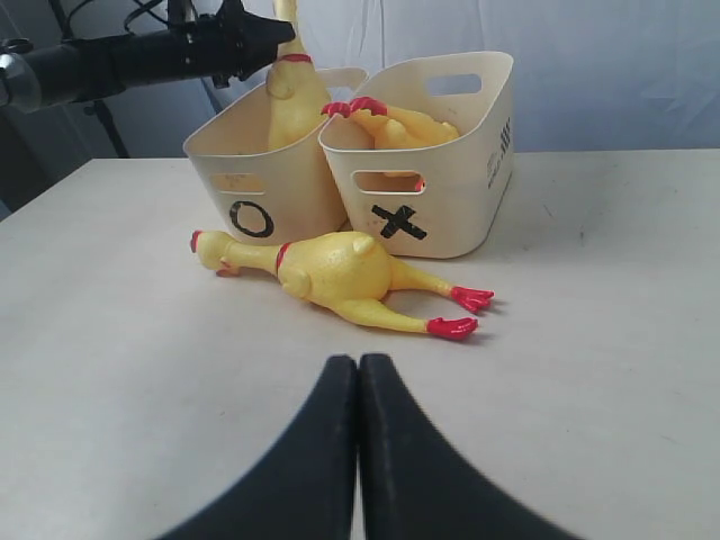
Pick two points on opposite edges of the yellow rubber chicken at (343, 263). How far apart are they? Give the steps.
True size: about 8.1 cm
Endpoints: (328, 307), (354, 232)
Size in the image = sqrt((354 - 328)^2 + (307 - 232)^2) = 79 px
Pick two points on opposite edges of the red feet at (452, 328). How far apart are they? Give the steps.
True size: about 4.4 cm
Endpoints: (428, 330), (476, 328)
Size in the image = sqrt((476 - 428)^2 + (330 - 328)^2) = 48 px
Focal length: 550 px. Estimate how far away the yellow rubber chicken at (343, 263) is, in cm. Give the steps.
Depth = focal length * true size / size in the image = 550 * 8.1 / 79 = 56.4 cm
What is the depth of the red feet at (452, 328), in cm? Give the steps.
Depth = focal length * true size / size in the image = 550 * 4.4 / 48 = 50.4 cm
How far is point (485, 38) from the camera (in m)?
0.819
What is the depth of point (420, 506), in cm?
6.5
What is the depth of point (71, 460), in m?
0.504
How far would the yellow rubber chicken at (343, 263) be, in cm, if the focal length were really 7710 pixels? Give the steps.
Depth = focal length * true size / size in the image = 7710 * 8.1 / 79 = 790.5 cm
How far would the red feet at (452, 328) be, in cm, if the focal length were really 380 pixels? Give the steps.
Depth = focal length * true size / size in the image = 380 * 4.4 / 48 = 34.8 cm
